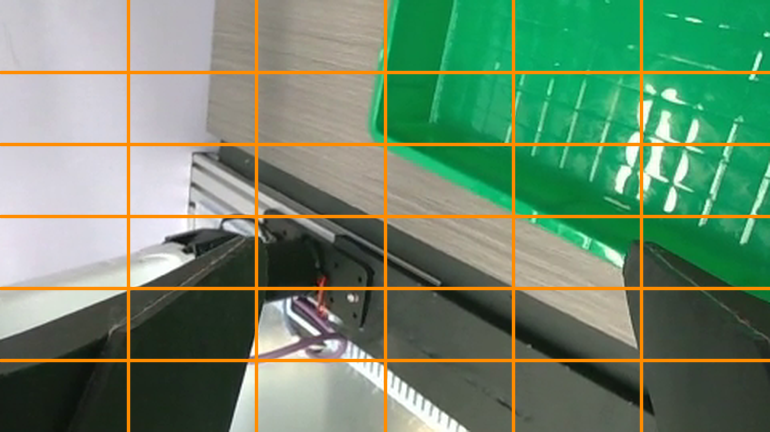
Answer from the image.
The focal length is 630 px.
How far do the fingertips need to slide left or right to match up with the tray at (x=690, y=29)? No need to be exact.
right 151 millimetres
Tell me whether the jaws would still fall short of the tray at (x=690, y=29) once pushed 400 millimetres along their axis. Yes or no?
no
